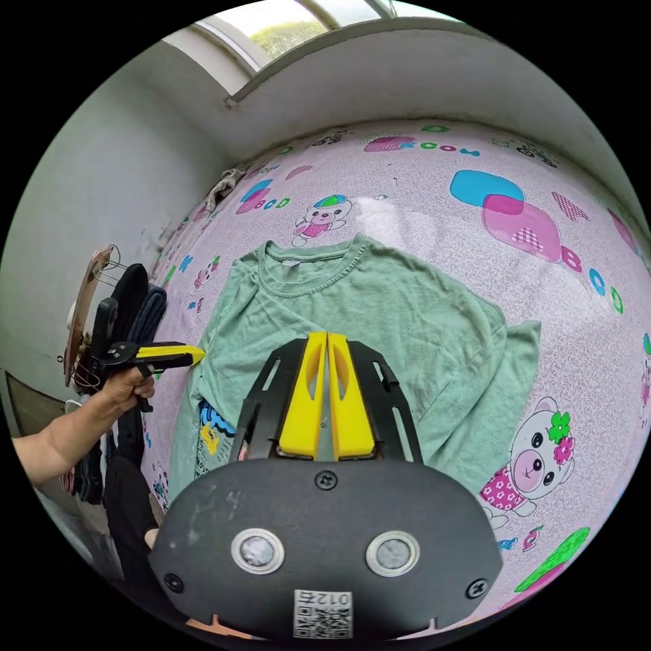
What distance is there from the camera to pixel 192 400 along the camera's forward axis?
465 millimetres

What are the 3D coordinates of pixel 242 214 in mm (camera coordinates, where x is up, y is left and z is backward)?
(613, 441, -831)

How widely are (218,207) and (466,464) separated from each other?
182.0 centimetres

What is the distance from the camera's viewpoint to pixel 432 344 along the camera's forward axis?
10.59 inches

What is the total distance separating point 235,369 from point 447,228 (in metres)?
0.60

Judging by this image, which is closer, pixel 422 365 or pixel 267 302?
pixel 422 365

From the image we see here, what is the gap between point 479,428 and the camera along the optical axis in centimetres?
19.2

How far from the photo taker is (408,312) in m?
0.32

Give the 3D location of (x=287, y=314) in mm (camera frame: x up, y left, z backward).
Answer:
(41, 89, -427)

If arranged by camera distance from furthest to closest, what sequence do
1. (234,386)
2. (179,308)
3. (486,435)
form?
(179,308) > (234,386) > (486,435)

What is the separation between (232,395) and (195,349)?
21.5 cm

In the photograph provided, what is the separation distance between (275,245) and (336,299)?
32.5 centimetres

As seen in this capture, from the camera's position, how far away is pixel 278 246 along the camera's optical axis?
0.56 m

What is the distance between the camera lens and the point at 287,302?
44.6 centimetres

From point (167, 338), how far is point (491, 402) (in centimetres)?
116.0

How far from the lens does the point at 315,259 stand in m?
0.46

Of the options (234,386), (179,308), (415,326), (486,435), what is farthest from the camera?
(179,308)

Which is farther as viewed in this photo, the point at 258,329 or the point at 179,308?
the point at 179,308

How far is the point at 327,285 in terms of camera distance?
41.4 cm

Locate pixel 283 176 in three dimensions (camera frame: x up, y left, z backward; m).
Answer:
(0.844, 0.239, -0.822)

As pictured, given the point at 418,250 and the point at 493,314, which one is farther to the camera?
the point at 418,250

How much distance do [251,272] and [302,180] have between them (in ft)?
1.72

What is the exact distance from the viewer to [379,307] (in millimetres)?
345
